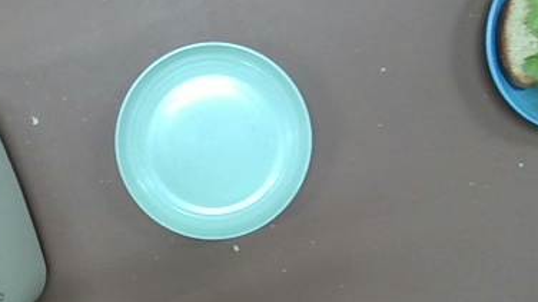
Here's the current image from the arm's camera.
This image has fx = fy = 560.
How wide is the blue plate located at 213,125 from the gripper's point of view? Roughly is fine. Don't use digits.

Twenty centimetres

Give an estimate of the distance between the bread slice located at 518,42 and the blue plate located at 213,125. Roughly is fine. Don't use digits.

Thirty-one centimetres

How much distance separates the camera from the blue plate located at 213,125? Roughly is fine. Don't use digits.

Fifty-eight centimetres

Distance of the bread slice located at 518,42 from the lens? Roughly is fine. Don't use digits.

Fifty-four centimetres

